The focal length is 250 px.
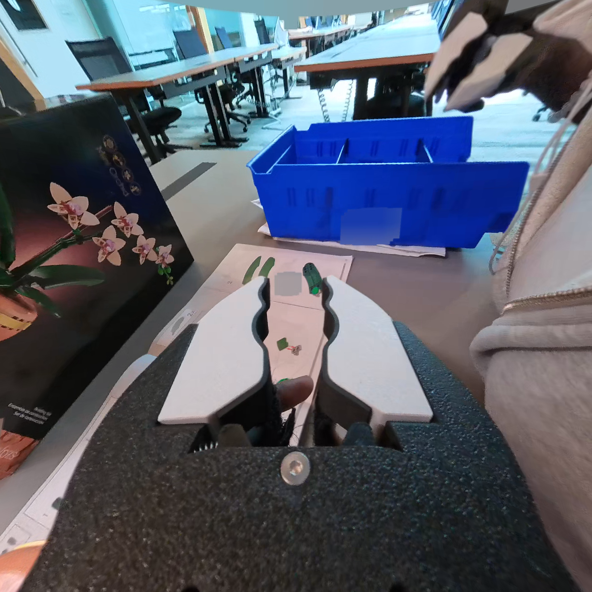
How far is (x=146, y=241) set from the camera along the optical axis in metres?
0.274

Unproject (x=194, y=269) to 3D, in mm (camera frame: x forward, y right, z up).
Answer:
(347, -141, 38)

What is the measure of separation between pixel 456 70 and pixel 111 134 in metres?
0.345

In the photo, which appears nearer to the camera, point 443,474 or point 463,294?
point 443,474

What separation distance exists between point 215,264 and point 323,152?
0.922ft

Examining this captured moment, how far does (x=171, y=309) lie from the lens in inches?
11.72

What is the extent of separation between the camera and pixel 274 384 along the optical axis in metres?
0.219

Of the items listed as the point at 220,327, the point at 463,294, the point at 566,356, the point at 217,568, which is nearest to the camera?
the point at 217,568

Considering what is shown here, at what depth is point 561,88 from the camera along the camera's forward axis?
27.3 centimetres

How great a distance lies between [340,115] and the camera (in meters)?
3.043

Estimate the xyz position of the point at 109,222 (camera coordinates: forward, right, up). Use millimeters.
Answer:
(232, -175, 69)

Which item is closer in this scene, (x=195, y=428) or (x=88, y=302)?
(x=195, y=428)

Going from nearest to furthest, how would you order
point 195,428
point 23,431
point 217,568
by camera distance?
point 217,568 < point 195,428 < point 23,431

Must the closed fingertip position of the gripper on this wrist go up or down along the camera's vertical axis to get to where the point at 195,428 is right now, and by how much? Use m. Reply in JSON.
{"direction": "down", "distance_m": 0.041}

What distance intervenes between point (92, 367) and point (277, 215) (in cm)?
26.3

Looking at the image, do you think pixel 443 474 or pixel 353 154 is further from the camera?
pixel 353 154

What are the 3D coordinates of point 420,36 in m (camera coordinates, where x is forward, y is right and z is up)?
(1.739, 0.871, 1.814)

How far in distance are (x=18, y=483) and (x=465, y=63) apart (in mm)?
549

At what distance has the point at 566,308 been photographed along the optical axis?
12.1 cm

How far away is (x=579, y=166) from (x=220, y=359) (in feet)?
0.890

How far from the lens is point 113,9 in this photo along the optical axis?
11.917ft

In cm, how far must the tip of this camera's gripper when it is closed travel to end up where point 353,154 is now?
38.5

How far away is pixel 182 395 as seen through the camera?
6.8 centimetres

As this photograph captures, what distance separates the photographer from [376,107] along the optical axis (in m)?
1.750

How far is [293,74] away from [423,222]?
5.635m

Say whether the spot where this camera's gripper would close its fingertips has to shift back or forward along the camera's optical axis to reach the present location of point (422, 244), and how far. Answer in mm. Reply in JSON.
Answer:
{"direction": "forward", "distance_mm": 171}

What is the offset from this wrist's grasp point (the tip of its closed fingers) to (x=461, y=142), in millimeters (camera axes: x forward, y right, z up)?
(238, 255, 227)
